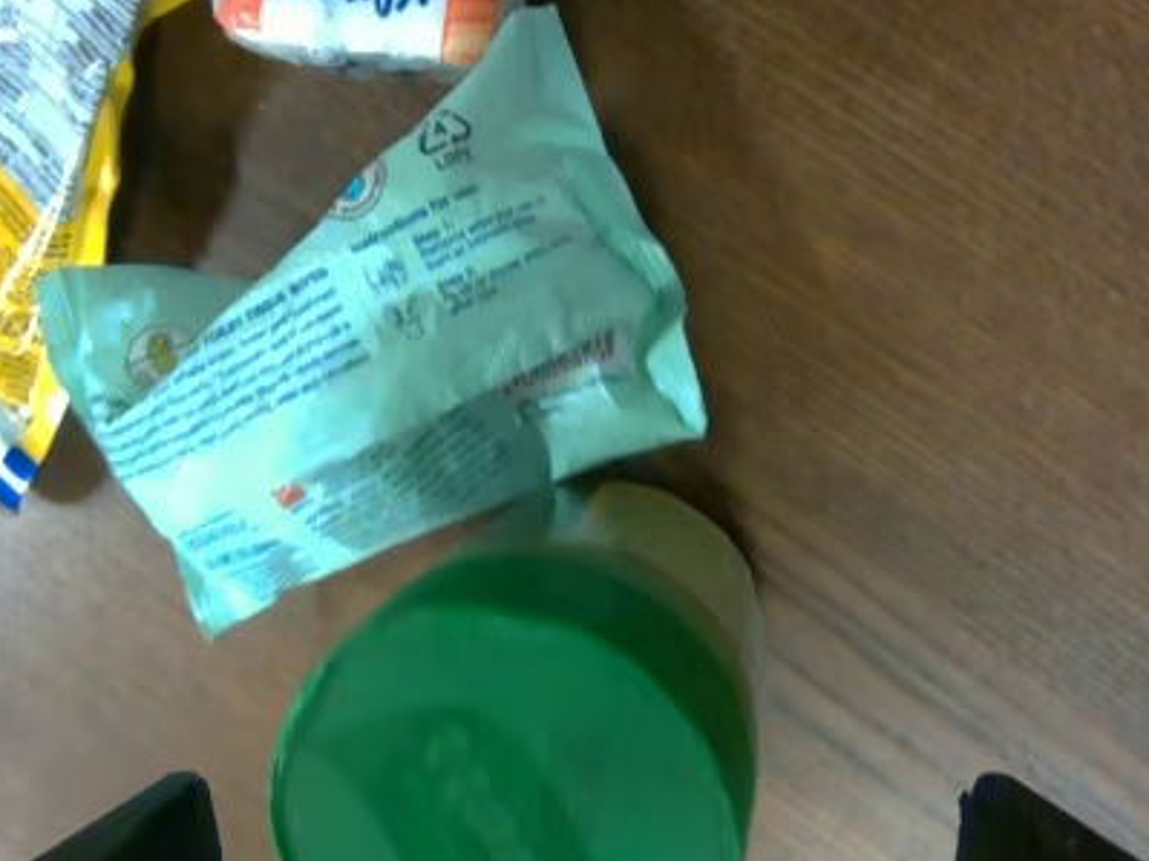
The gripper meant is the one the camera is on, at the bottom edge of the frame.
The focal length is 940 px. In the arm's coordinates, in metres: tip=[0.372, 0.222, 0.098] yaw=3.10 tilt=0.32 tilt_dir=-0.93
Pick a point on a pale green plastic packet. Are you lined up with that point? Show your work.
Pale green plastic packet: at (329, 404)
Spot straight below the gripper: (611, 733)
Error right in the picture ~ -0.056 m
Error up in the picture ~ 0.037 m
Picture right, in the arm's axes = (cos(yaw), sin(yaw)) = (cos(3.10), sin(3.10)) = (-0.999, 0.042)
Picture up, in the arm's axes = (-sin(yaw), cos(yaw)) = (-0.042, -0.999)
Move = error right * picture right + error up * picture up = -0.056 * (-0.999, 0.042) + 0.037 * (-0.042, -0.999) = (0.054, -0.039) m
Target = tip + move = (0.372, 0.222) + (0.054, -0.039) = (0.426, 0.183) m
Distance to move = sqrt(0.054**2 + (-0.039)**2) = 0.067 m
Lined up (within 0.02 m)? 0.067 >= 0.02, so no
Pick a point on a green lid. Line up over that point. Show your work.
Green lid: at (514, 761)
Spot straight below the gripper: (611, 733)
Error right in the picture ~ -0.013 m
Error up in the picture ~ -0.006 m
Picture right, in the arm's axes = (cos(yaw), sin(yaw)) = (cos(3.10), sin(3.10)) = (-0.999, 0.042)
Picture up, in the arm's axes = (-sin(yaw), cos(yaw)) = (-0.042, -0.999)
Move = error right * picture right + error up * picture up = -0.013 * (-0.999, 0.042) + (-0.006) * (-0.042, -0.999) = (0.013, 0.005) m
Target = tip + move = (0.372, 0.222) + (0.013, 0.005) = (0.385, 0.227) m
Distance to move = sqrt(0.013**2 + 0.005**2) = 0.014 m
Lined up already (within 0.02 m)? 0.014 < 0.02, so yes
